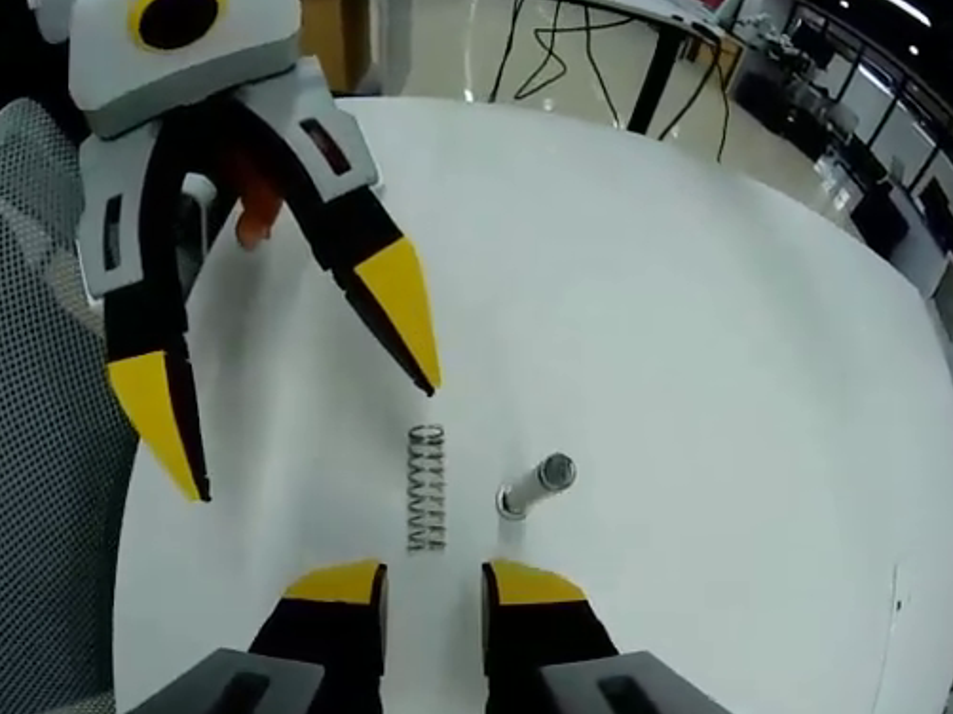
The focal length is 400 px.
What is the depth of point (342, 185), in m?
0.112
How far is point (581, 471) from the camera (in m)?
0.170
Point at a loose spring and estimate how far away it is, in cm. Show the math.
Position in the image: (426, 485)
Opposite edges: (426, 426), (426, 549)
Apparent size = 549 - 426 = 123 px
Actual size ≈ 5.4 cm
Depth = focal length · actual size / apparent size = 400 · 5.4 / 123 = 17.6 cm
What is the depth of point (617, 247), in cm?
23.0
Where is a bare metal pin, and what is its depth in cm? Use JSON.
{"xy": [534, 483], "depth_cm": 12.0}
